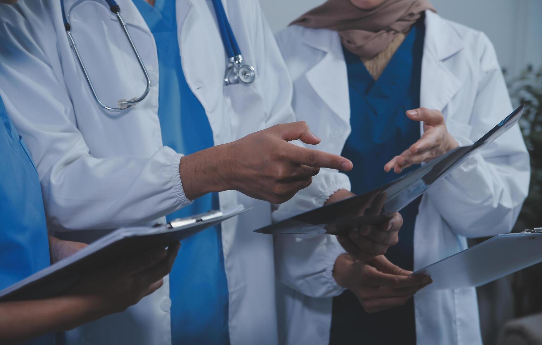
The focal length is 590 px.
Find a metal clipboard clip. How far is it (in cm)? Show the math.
Position in the image: (194, 219)
Endpoints: (166, 225), (221, 212)
Span in the image = √((221 - 166)² + (225 - 212)²) = 57 px
True span ≈ 7.5 cm
Distance = focal length · true span / span in the image = 590 · 7.5 / 57 = 77.6 cm
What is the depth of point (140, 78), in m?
1.040
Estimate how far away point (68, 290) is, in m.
0.810
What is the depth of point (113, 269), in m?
0.814
